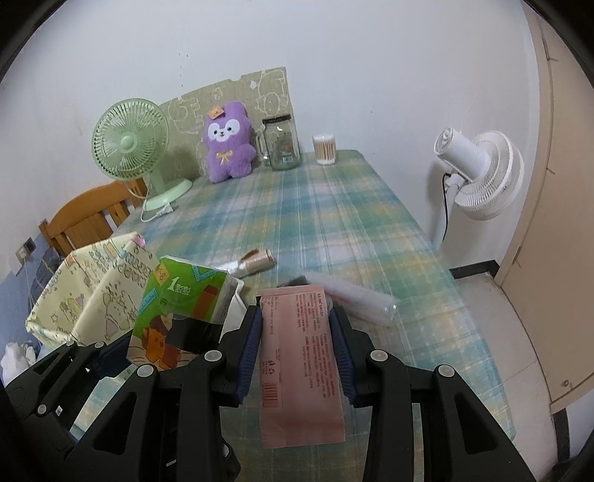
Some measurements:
Measured from the camera, the flat pink paper-wrapped packet @ (299, 356) is 10.9 centimetres away.
The segment joining the spot at pixel (131, 155) and the flat pink paper-wrapped packet @ (299, 356) has a length of 58.2 centimetres.
The spot at pixel (193, 305) has a depth from the camera of 11.1 centimetres.
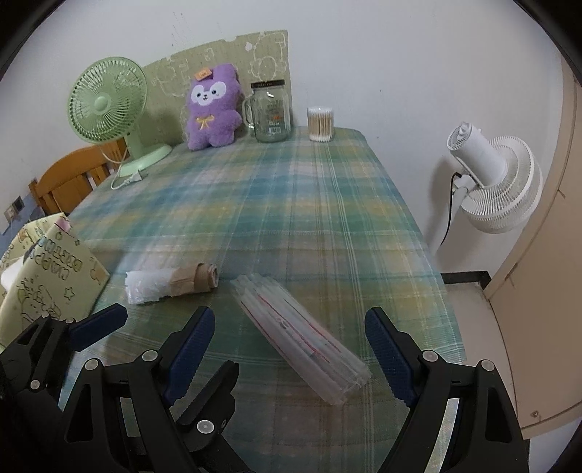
Measured from the camera, the plaid tablecloth @ (291, 204) is 26.8 centimetres away.
The segment joining the spot at pixel (453, 172) and the plaid tablecloth @ (291, 204) has a length of 62.7 centimetres.
The purple plush bear @ (213, 109) has a depth from the camera of 41.1 centimetres.
